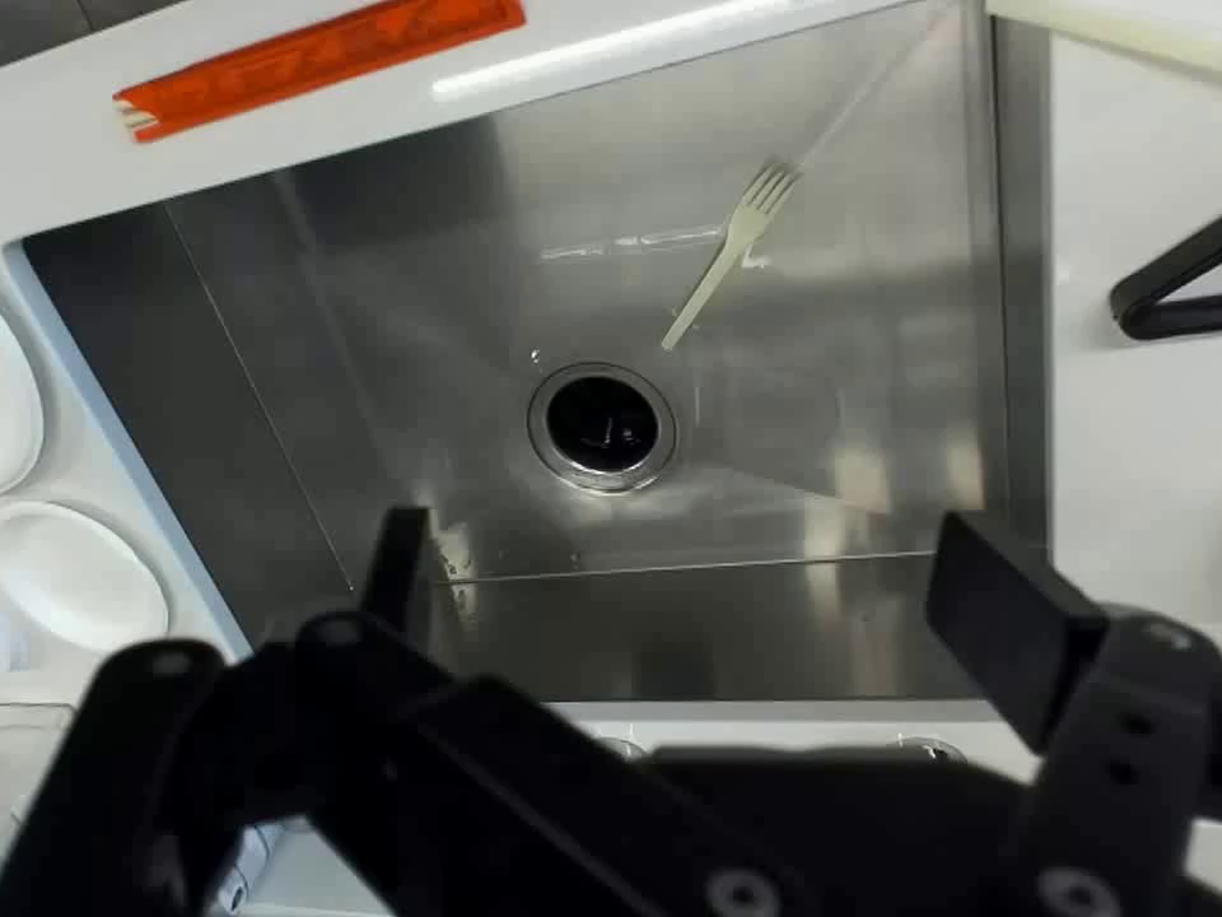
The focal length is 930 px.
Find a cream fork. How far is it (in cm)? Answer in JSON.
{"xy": [727, 255], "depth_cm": 63.3}
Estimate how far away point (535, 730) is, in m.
0.091
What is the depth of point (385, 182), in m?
0.679
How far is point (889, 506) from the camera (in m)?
0.703
